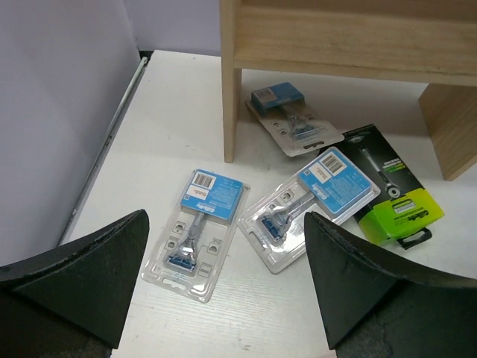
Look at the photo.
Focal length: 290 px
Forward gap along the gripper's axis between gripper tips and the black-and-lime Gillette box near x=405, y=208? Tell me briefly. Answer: About 15.8 centimetres.
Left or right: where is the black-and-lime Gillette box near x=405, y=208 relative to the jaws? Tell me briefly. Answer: Confirmed: right.
